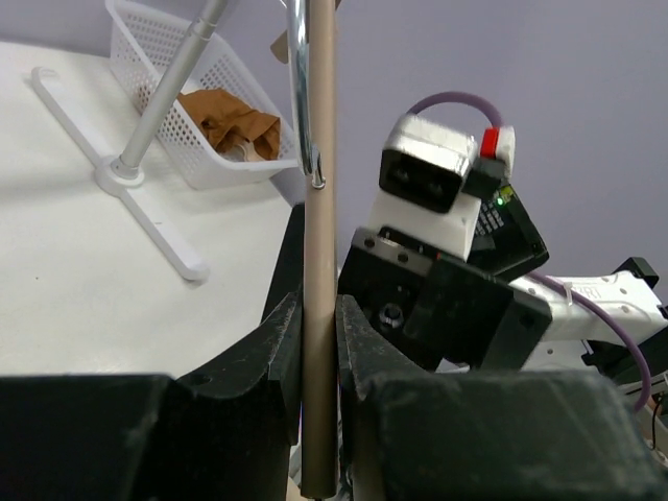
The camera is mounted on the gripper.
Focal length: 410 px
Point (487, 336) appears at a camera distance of 205 millimeters.
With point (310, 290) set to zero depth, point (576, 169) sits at 535 millimeters.
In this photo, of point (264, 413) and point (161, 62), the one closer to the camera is point (264, 413).
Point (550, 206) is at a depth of 696 millimeters.
